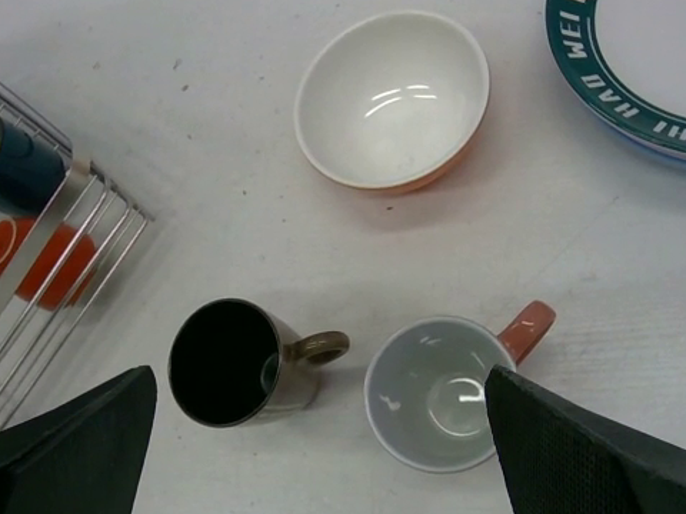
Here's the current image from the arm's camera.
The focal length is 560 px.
- If the brown mug at 242,369 tows the orange mug at 6,236 behind it, which way is the pair heading in the image, right or left?
= right
- If the wrist rolled 180 degrees so the camera is upside down, would the orange mug at 6,236 show up to the left or right of the brown mug at 242,369?
= right
- If the wrist turned the camera away from the pattern-rimmed plate at 648,40, would it be turning right or left?
= left
